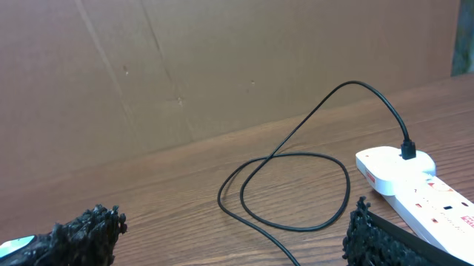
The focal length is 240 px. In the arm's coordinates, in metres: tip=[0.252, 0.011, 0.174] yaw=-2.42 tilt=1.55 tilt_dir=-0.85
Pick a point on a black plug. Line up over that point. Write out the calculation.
Black plug: pixel (409, 148)
Going straight down, the gripper lands: below the image
Gap right in the image ≈ 0.197 m
Gap up in the image ≈ 0.204 m
Image right, in the arm's axes = (cos(yaw), sin(yaw)) = (cos(-2.42), sin(-2.42)) = (-0.751, -0.661)
Image up, in the arm's axes = (-sin(yaw), cos(yaw)) = (0.661, -0.751)
Move = gap right · image right + gap up · image up = 0.197 · (-0.751, -0.661) + 0.204 · (0.661, -0.751) = (-0.013, -0.283) m
Target = tip + move = (0.252, 0.011) + (-0.013, -0.283) = (0.239, -0.272) m
Length of the move = √((-0.013)² + (-0.283)²) = 0.283 m
Already lined up (within 0.02 m)? 0.283 ≥ 0.02, so no
